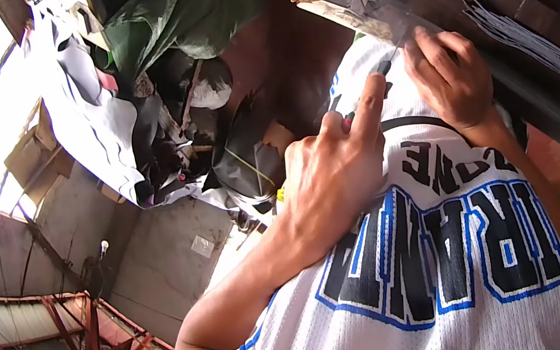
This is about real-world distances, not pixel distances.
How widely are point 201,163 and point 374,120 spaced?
2.509m

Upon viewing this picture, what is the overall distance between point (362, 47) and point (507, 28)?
0.275 metres

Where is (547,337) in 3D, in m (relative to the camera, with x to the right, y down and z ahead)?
(0.139, 0.105, 0.100)

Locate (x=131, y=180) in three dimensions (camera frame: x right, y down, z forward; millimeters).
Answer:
(-876, 58, 1579)

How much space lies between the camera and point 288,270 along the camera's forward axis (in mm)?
250

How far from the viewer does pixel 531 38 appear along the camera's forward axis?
0.188 metres

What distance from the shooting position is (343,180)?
21.7cm

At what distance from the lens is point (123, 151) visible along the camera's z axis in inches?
57.56

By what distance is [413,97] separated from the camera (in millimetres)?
330

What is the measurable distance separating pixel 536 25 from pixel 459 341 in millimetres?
286

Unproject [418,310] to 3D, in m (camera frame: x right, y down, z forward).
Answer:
(0.082, 0.092, 0.165)

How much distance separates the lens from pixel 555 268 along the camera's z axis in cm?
12.6

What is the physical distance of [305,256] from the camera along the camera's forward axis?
0.243 meters

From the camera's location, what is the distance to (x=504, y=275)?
138 millimetres

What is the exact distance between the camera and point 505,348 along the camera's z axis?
108 mm
